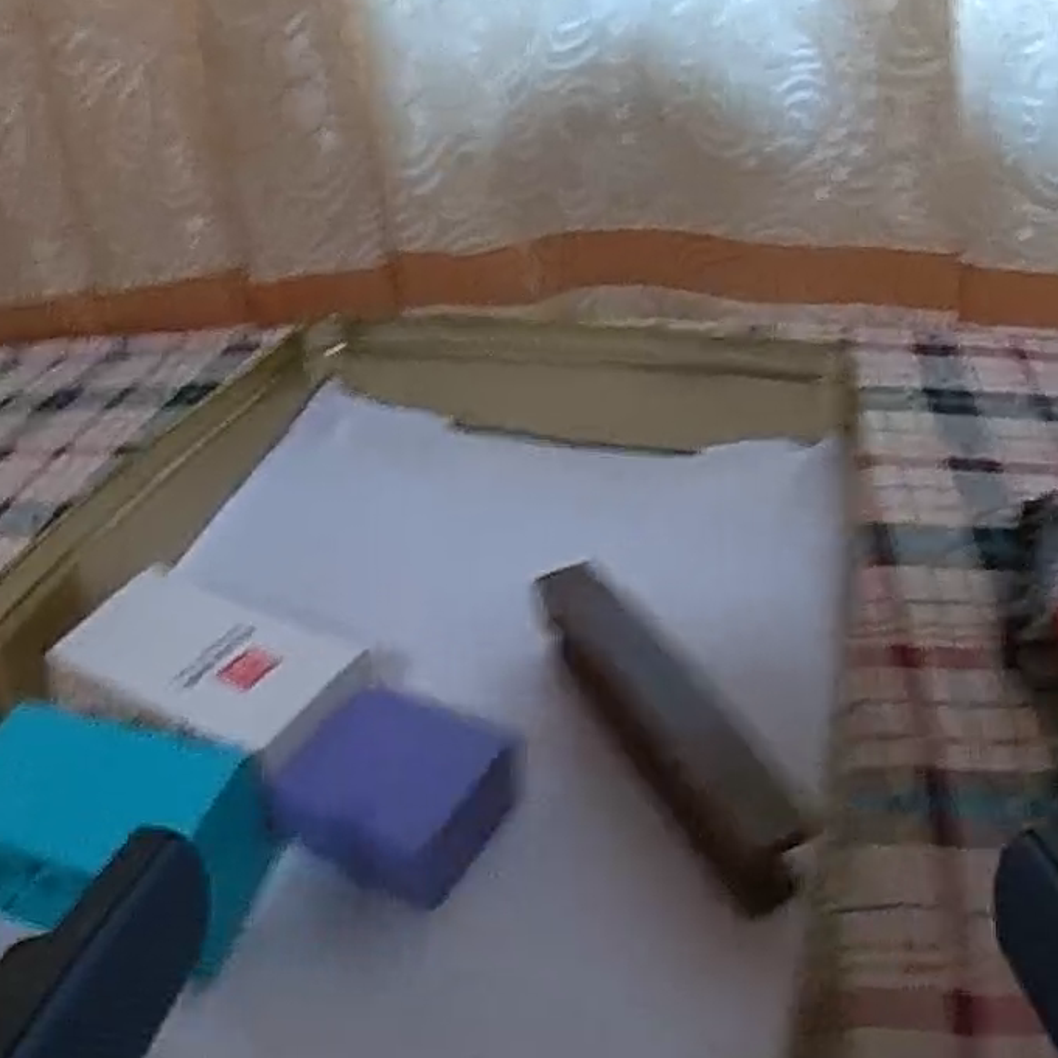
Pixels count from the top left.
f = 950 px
Is the long dark bar narrow enough for fingers limited to a 1.3 cm opening? Yes or no? No
Given the white box near [215, 668], is the purple box near [401, 793] left or right of it in the image? Right
To move the teal box near [98, 824] onto the spot where the white box near [215, 668] is, which way and how far in camera left/right, up/down and forward/back? In cm, please. 0.7 cm to the right; 2.5 cm up; 4.7 cm forward
Seen in the photo, is the long dark bar positioned left or right of the teal box near [98, 824]? Right
